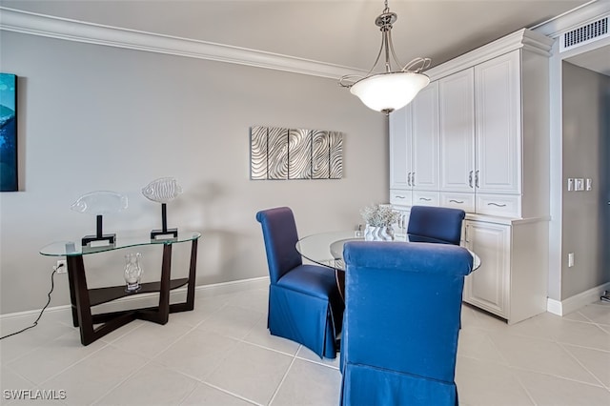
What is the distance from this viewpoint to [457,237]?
7.27ft

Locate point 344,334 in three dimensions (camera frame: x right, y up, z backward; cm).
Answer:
(20, -67, -150)

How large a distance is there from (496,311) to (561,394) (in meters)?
0.91

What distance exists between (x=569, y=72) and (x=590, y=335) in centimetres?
216

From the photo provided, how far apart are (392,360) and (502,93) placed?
238cm

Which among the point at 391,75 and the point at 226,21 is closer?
the point at 391,75

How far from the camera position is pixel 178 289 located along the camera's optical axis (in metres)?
2.94

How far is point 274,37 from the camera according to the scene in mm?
2682

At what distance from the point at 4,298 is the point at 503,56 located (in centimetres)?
459

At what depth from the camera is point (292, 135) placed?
3.24m

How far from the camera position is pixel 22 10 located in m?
2.23

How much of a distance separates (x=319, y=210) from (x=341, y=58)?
1.67 metres

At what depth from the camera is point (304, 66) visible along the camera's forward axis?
322cm

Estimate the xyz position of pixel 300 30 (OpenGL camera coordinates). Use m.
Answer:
(-0.04, 1.50, -2.56)

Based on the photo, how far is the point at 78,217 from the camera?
100 inches

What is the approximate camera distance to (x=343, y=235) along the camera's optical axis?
8.32ft

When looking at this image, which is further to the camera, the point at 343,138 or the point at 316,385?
the point at 343,138

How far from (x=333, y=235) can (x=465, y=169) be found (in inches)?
57.0

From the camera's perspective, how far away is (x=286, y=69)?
3.19 m

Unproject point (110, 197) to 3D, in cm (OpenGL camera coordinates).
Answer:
(-160, 4, -240)

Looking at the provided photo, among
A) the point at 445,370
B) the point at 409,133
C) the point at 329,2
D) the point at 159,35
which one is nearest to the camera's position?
the point at 445,370

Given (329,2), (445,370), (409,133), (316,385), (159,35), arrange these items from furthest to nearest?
(409,133) > (159,35) > (329,2) > (316,385) > (445,370)

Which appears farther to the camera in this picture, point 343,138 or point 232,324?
point 343,138
